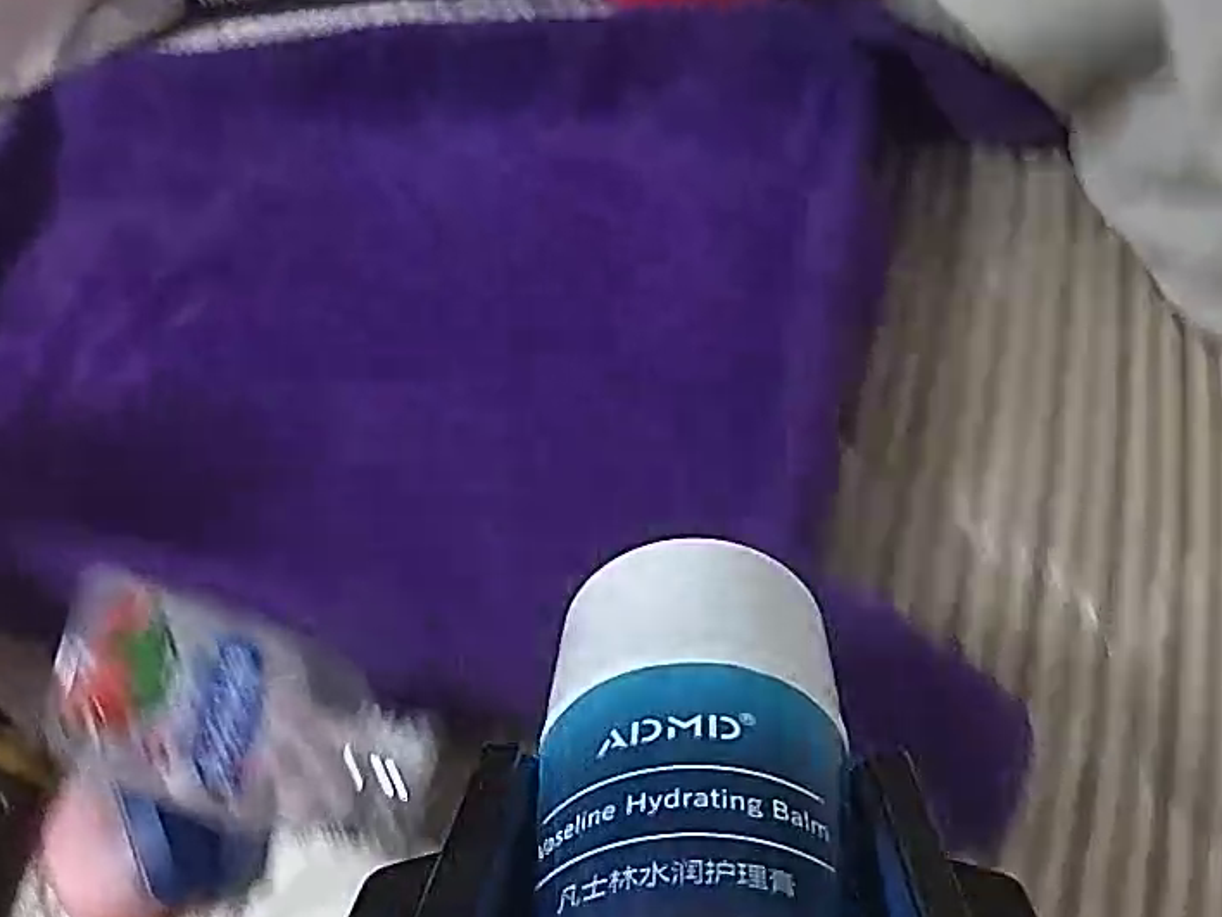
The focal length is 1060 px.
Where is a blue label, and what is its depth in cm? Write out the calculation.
Location: (687, 784)
Opposite edges: (538, 812), (840, 805)
Size in pixels = √((840 − 538)² + (812 − 805)²) = 302 px
Physical size ≈ 2.9 cm
Depth = focal length × physical size ÷ size in pixels = 1060 × 2.9 ÷ 302 = 10.2 cm
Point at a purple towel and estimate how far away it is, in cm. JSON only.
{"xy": [351, 341], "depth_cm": 27.8}
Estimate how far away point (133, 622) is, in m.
0.185
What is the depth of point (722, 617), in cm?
11.3
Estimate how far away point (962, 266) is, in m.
0.270
